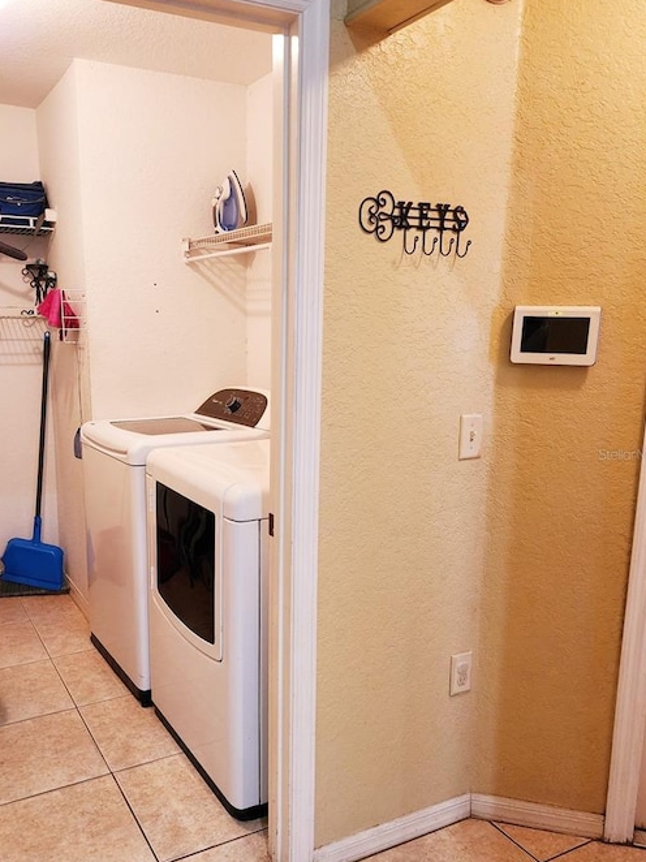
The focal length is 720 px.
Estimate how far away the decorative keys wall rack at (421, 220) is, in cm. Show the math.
Edges: (357, 217), (471, 240)
True span ≈ 27.2 cm
Apparent span = √((471 − 357)² + (240 − 217)²) = 116 px
Depth = focal length × true span ÷ apparent span = 720 × 27.2 ÷ 116 = 168.8 cm
